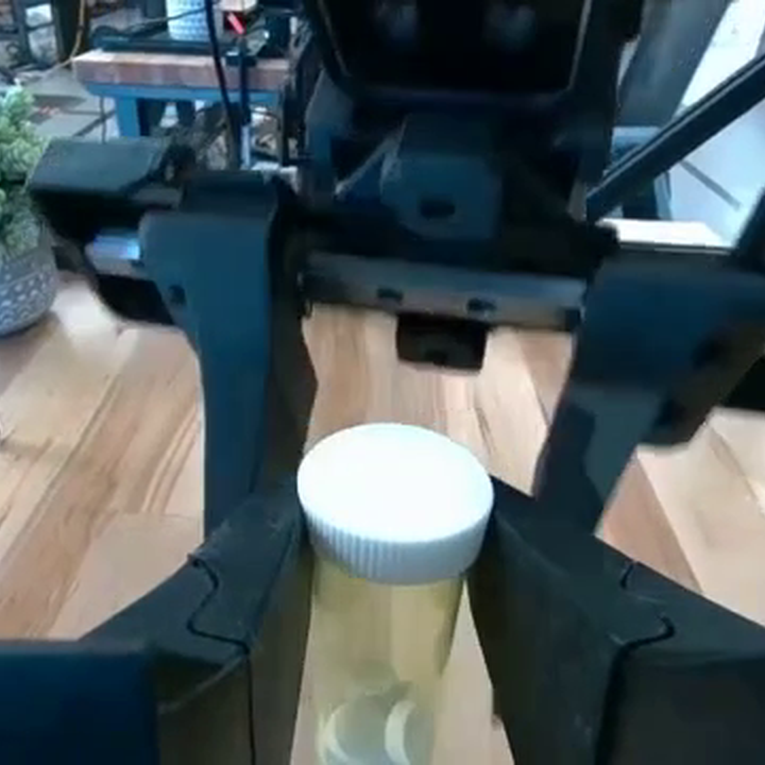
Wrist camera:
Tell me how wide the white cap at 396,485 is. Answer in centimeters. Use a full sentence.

The width across the white cap at 396,485 works out to 2.5cm.

